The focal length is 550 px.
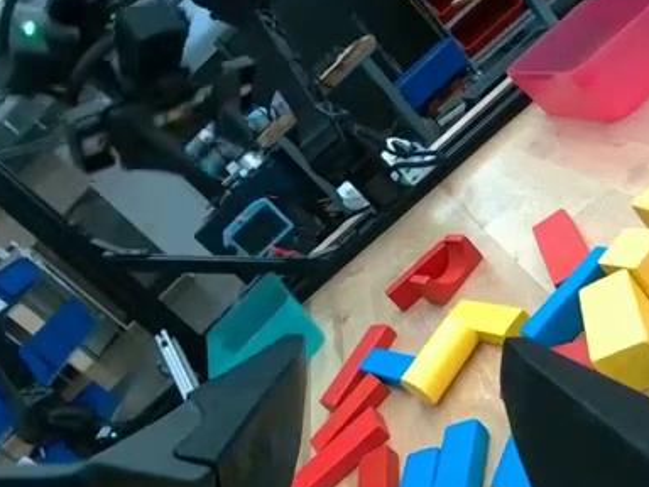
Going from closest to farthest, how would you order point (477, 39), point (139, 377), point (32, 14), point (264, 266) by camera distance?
point (32, 14) < point (264, 266) < point (477, 39) < point (139, 377)

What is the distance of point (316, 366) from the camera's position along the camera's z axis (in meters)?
0.587

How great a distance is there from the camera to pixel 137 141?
0.461 m

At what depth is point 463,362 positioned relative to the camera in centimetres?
38.8

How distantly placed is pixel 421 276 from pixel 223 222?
2479 mm

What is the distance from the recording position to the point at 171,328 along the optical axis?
2.613ft

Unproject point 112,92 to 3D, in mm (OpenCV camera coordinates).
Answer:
(-186, -133, 495)

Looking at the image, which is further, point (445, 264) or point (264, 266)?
point (264, 266)

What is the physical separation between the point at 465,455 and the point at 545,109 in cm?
45.9

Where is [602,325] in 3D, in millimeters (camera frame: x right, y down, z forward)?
(146, 43, 274)

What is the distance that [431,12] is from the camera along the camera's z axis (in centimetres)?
418.7

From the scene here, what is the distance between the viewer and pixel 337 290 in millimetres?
729

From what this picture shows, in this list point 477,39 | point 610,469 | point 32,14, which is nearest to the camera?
point 610,469

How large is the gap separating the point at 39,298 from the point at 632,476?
481.2cm

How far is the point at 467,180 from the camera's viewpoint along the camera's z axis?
673 millimetres

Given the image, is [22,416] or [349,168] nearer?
[349,168]

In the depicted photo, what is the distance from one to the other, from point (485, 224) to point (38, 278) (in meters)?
4.396

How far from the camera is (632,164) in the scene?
1.389ft

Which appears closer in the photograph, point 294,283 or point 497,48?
point 294,283

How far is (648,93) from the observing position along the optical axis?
1.584 feet

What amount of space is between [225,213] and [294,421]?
286.0 centimetres

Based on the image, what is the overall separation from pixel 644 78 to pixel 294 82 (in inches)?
16.28

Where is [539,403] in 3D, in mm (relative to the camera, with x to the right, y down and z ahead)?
(35, 26, 86)
